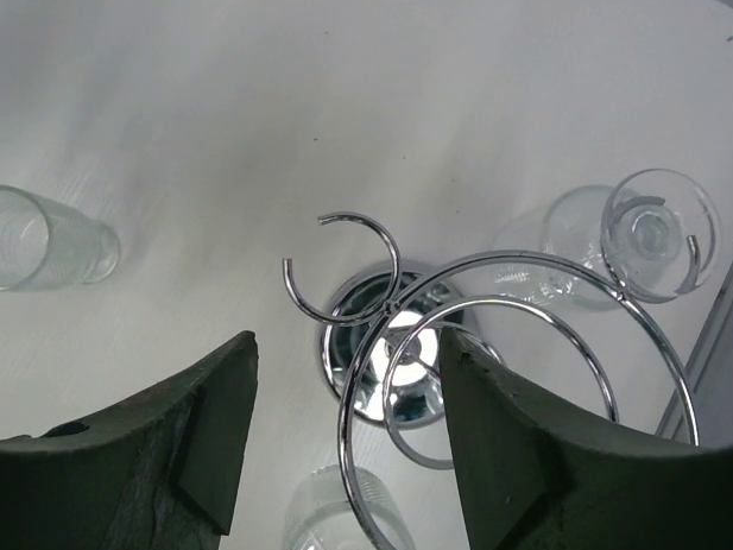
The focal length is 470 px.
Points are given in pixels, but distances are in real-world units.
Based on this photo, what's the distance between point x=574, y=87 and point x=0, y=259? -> 54.3 centimeters
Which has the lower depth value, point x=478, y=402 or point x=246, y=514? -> point x=478, y=402
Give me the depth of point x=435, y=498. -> 41.9 centimeters
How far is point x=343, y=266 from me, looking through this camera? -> 41.9 centimeters
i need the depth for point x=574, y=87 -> 44.5 centimeters
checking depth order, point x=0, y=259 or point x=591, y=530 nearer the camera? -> point x=591, y=530
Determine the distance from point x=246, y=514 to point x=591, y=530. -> 41.0 centimeters
